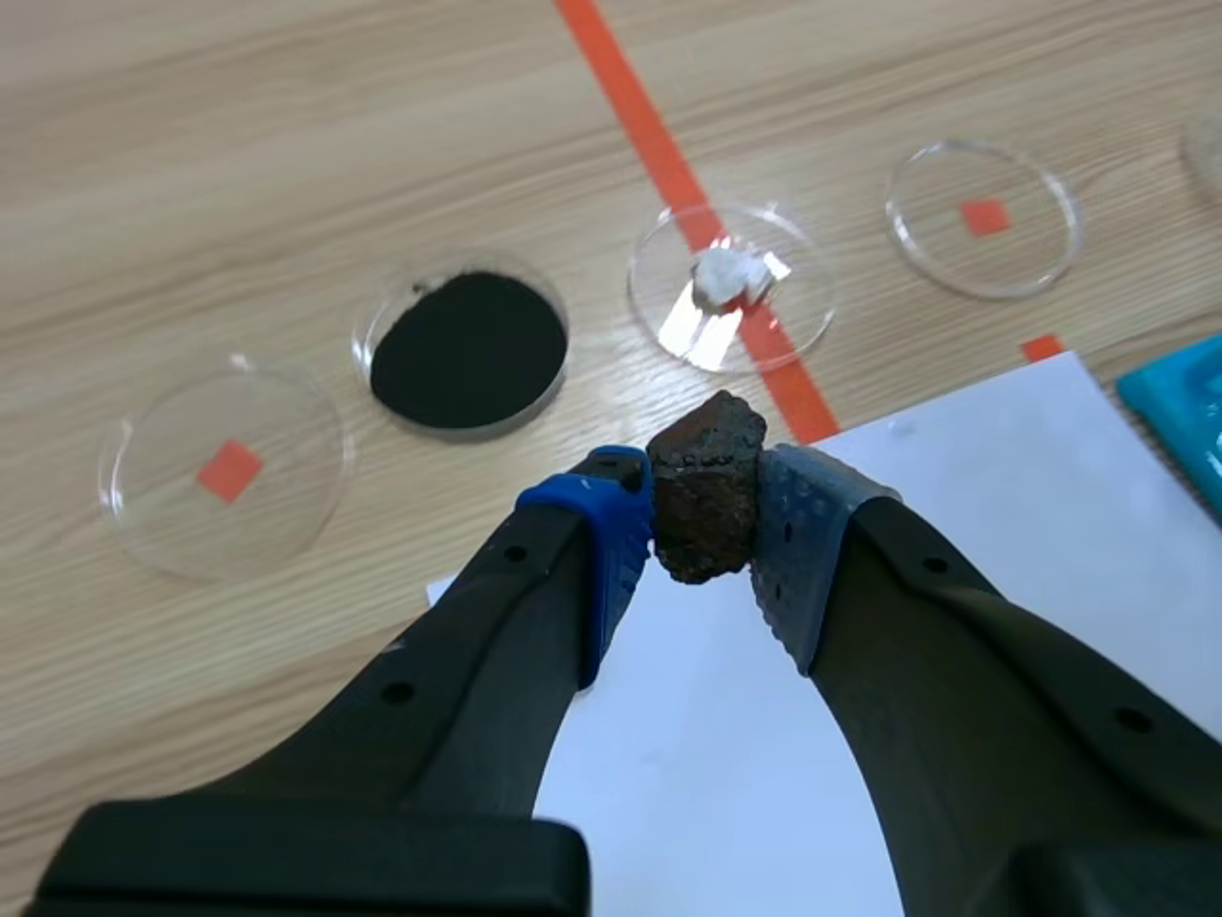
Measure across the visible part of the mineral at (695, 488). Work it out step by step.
Real size ≈ 2.0 cm
Edge pixels: (653, 488), (758, 488)
Size in pixels = 758 - 653 = 105 px
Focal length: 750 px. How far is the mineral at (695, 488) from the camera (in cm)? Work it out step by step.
Distance = focal length * real size / size in pixels = 750 * 2.0 / 105 = 14.3 cm
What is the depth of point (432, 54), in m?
0.381
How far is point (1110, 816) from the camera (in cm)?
6.7
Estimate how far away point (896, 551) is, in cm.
10.4
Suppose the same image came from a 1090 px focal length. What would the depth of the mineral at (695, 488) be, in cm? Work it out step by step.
Distance = focal length * real size / size in pixels = 1090 * 2.0 / 105 = 20.8 cm
